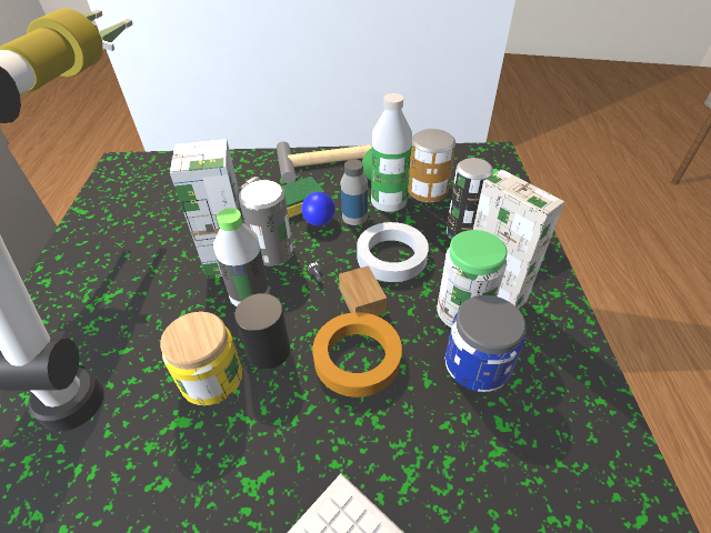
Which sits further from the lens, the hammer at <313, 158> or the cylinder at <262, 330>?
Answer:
hammer
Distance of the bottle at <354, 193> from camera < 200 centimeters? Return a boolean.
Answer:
true
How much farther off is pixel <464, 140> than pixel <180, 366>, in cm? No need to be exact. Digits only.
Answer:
69
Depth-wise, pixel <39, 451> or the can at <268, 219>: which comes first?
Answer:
pixel <39, 451>
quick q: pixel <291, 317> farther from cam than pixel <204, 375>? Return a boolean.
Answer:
true
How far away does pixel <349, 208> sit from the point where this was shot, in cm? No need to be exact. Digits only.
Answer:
78
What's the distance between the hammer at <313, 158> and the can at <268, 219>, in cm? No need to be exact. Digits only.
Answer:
29
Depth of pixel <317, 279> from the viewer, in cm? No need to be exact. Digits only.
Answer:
71
